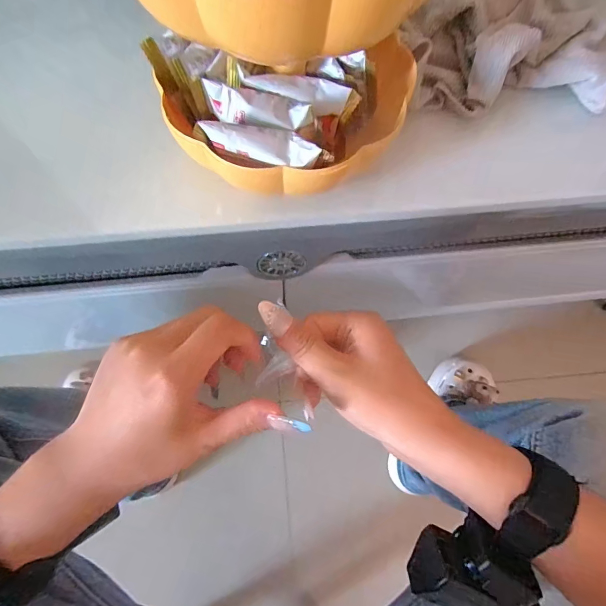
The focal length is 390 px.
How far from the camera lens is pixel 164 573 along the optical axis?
0.626m

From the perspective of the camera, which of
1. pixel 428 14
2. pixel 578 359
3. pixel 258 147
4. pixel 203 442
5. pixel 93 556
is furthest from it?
pixel 578 359

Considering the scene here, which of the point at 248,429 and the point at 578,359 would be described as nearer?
the point at 248,429

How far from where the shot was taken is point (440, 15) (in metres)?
0.326

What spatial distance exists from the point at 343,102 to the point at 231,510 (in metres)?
0.659

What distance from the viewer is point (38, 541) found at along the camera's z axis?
195 mm

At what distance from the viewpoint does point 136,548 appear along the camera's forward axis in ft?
2.044

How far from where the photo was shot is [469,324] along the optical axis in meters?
0.877

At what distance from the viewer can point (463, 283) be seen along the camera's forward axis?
2.486 ft

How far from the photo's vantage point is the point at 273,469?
0.695m

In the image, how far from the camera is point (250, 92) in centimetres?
25.4

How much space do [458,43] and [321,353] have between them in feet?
0.994

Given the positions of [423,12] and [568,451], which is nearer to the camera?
[568,451]

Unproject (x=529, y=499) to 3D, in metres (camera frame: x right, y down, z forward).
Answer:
(0.116, 0.101, 0.201)

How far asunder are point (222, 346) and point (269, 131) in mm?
137

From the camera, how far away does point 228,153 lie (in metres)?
0.252

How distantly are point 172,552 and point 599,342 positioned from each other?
2.991 ft

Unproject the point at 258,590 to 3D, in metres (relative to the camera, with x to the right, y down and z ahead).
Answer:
(-0.072, 0.469, 0.638)

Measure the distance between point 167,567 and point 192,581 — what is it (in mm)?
45

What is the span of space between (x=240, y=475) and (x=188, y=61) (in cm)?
63.5

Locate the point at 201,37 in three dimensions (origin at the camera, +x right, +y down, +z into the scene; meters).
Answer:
(-0.046, -0.120, 0.177)

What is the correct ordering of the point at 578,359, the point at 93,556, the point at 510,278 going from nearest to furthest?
the point at 93,556
the point at 510,278
the point at 578,359
